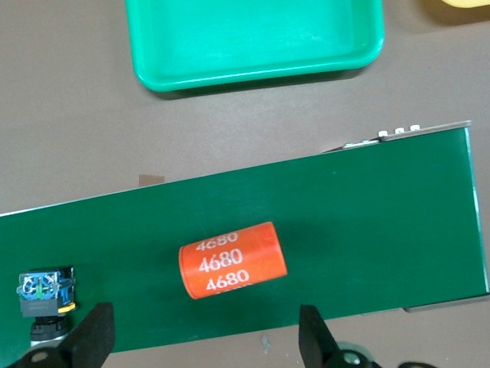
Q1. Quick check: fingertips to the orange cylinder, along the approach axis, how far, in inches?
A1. Along the tool axis, the orange cylinder sits beyond the tool tip by 1.6 inches.

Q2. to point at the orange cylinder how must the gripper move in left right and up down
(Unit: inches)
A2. To aim the arm at the orange cylinder, jog it 0.4 inches to the right and 0.6 inches up.

